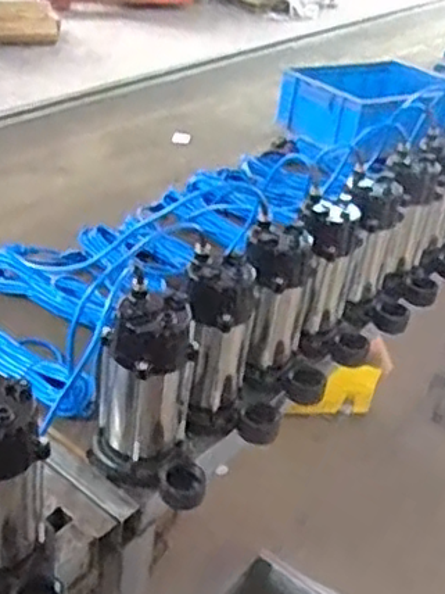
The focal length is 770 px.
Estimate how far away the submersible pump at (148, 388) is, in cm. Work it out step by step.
Edge pixels: (136, 267), (151, 489)
Real size ≈ 26.7 cm
Size in the image = sqrt((151 - 136)^2 + (489 - 267)^2) = 223 px
Distance from the camera = focal length * real size / size in the image = 770 * 26.7 / 223 = 92.2 cm
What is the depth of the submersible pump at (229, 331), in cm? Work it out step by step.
Edge pixels: (204, 241), (207, 437)
Real size ≈ 26.2 cm
Size in the image = sqrt((207 - 204)^2 + (437 - 241)^2) = 196 px
Distance from the camera = focal length * real size / size in the image = 770 * 26.2 / 196 = 102.9 cm
